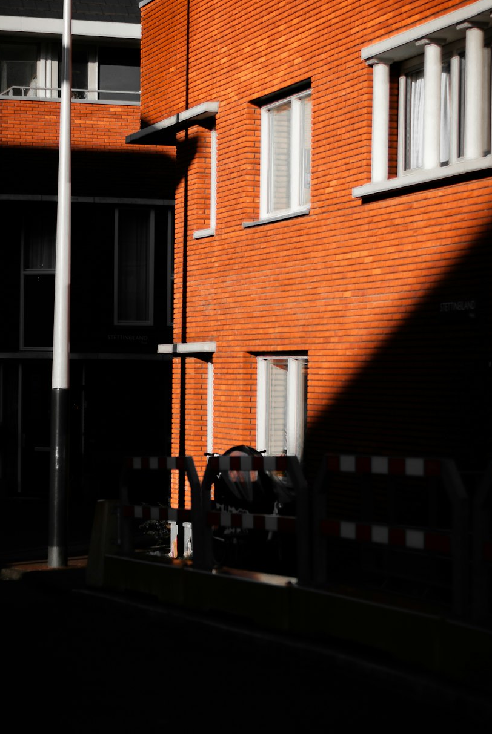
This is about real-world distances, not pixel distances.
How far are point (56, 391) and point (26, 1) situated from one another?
13958 mm

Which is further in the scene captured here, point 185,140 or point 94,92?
point 94,92

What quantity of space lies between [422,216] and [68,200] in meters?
4.61

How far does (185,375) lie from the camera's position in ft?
59.2

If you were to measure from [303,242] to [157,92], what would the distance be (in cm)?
499

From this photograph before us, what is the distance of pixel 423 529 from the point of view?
8.78 meters

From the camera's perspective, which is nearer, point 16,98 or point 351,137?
point 351,137

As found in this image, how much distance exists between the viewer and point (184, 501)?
17437 mm

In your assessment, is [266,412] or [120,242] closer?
[266,412]

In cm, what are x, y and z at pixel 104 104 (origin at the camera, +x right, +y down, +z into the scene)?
(-278, -517, 2628)

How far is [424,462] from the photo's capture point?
8527 millimetres

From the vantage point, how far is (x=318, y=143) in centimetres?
1463

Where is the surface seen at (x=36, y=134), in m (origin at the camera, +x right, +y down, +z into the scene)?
(-4.10, -4.57, 26.19)

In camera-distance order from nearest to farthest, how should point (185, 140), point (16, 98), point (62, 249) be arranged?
point (62, 249), point (185, 140), point (16, 98)

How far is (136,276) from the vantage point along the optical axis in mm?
26432

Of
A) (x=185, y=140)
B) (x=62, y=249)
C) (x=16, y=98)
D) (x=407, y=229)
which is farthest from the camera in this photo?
(x=16, y=98)

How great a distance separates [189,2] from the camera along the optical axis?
58.4 ft

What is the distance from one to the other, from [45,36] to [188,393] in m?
11.3

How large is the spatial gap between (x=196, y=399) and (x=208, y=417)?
0.34 metres

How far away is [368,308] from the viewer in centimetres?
1357

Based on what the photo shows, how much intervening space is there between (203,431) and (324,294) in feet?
12.8

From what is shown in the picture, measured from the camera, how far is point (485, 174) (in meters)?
11.8

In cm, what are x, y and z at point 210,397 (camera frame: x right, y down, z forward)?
(-47, 40, 1768)
